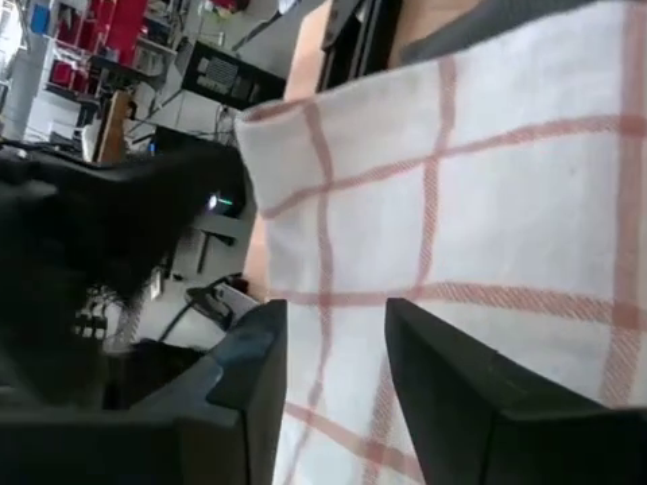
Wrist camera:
Question: farther from camera: the spot at pixel column 112, row 20 or the spot at pixel column 344, row 408?
Answer: the spot at pixel column 112, row 20

Question: Report the depth value at the spot at pixel column 465, row 31. Roughly is fine. Don't use digits.
Answer: twenty-three centimetres

Question: Estimate the distance that separates the spot at pixel column 545, row 37 and the spot at pixel column 276, row 404. Roughly is fine. Don't use digits.
Answer: seventeen centimetres

Question: How far does the spot at pixel column 276, row 404 lie from the point of view of this shot? Roughly is fine. Don't use digits.
Answer: eight centimetres

Question: Between the spot at pixel column 465, row 31 and the spot at pixel column 344, row 408, what's the distance? Roughly is fine. Don't use digits.
Answer: twenty centimetres

Question: What distance separates the spot at pixel column 545, row 37 from the camera? Roughly is fine. Don't use digits.
Answer: seventeen centimetres

Question: in the picture how much farther away the spot at pixel column 307, row 224 is than the spot at pixel column 515, row 138
Roughly is fine. Don't use digits.
Answer: seven centimetres

